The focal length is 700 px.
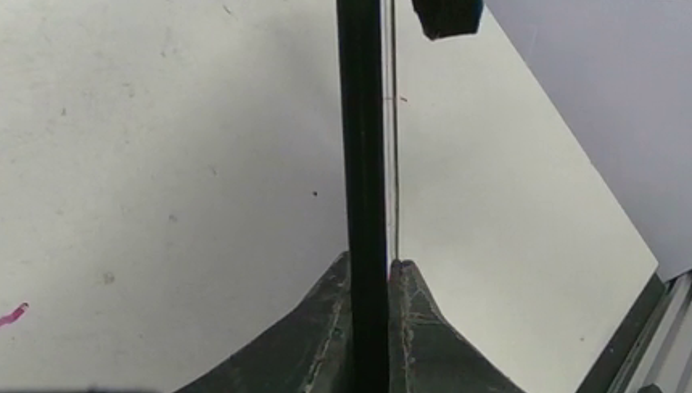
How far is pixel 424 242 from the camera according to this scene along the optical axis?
0.42 m

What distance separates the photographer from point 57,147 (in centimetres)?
30.1

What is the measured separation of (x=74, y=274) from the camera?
278 mm

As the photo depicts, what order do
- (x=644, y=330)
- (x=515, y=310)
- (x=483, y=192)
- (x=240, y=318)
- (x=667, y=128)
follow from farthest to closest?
(x=667, y=128) > (x=644, y=330) > (x=483, y=192) > (x=515, y=310) > (x=240, y=318)

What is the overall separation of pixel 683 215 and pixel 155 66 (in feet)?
1.70

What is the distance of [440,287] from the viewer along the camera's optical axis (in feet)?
1.35

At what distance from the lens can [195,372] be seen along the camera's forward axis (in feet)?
0.95

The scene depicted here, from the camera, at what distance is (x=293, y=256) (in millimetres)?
353

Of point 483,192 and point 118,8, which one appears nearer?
point 118,8

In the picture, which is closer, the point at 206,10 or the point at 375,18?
the point at 375,18

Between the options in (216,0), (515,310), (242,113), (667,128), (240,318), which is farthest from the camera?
(667,128)

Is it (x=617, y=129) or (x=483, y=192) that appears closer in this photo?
(x=483, y=192)

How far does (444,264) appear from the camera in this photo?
42.5 centimetres

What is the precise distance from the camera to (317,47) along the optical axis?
1.486 ft

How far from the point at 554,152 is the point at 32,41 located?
16.78 inches

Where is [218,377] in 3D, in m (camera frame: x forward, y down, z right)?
(0.087, 0.022, -0.015)

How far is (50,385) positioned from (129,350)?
0.03 m

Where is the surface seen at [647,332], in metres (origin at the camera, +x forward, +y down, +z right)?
(0.549, 0.111, 0.247)

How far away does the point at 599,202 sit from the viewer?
2.004ft

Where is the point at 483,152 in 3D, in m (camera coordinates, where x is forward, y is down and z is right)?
(0.522, -0.034, 0.105)

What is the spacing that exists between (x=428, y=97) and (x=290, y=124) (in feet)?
0.48

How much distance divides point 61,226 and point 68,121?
0.05 metres

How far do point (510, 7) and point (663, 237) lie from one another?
273 millimetres
